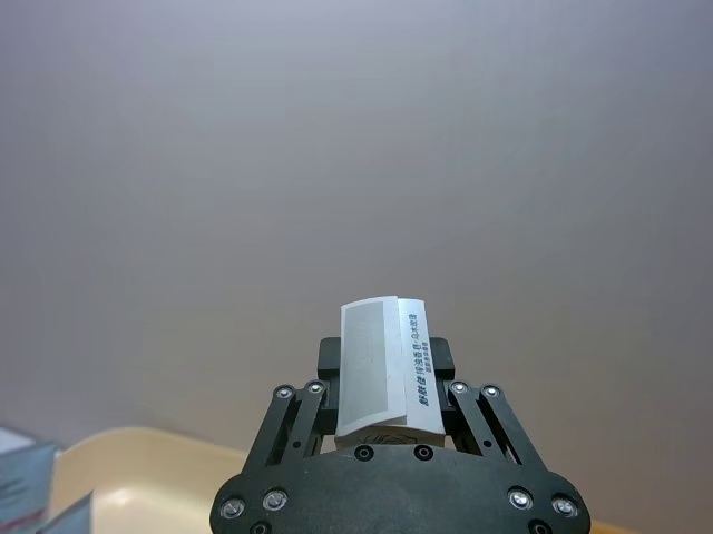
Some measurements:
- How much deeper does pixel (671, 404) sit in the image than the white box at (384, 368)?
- 186 mm.
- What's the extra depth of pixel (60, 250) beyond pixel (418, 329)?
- 400 mm.
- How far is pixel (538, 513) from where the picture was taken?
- 105 mm.
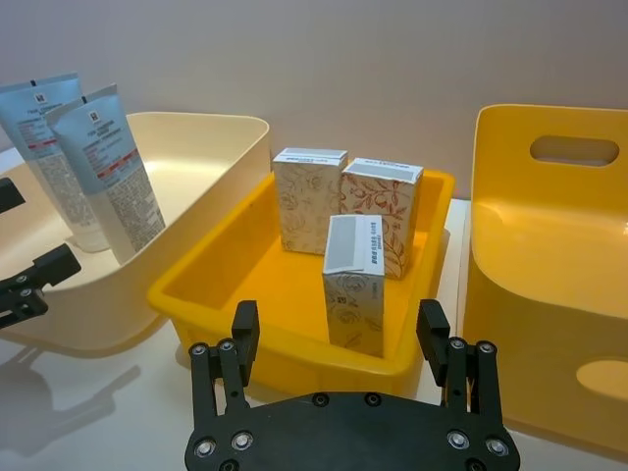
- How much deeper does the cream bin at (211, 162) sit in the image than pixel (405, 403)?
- 455 mm.
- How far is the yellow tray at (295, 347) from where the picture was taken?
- 220 mm.
